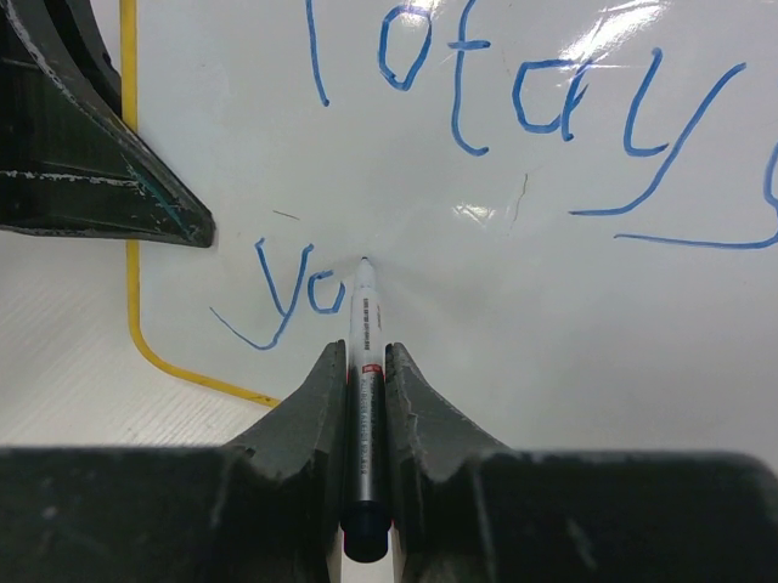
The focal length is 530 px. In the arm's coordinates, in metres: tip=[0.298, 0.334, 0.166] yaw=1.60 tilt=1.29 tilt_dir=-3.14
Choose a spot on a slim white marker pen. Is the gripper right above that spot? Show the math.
Slim white marker pen: pixel (364, 310)
Where the gripper would land: (367, 352)
Offset right in the picture ≈ 0.000 m
Offset up in the picture ≈ 0.020 m
Picture right, in the arm's axes = (cos(yaw), sin(yaw)) = (cos(1.60), sin(1.60)) = (-0.029, 1.000)
Picture up, in the arm's axes = (-sin(yaw), cos(yaw)) = (-1.000, -0.029)
Move = offset right · picture right + offset up · picture up = 0.000 · (-0.029, 1.000) + 0.020 · (-1.000, -0.029) = (-0.020, -0.001) m
New position = tip + move = (0.298, 0.334) + (-0.020, -0.001) = (0.278, 0.333) m
Distance to move = √((-0.020)² + (-0.001)²) = 0.02002 m
Lined up (within 0.02 m)? 0.02002 ≥ 0.02, so no
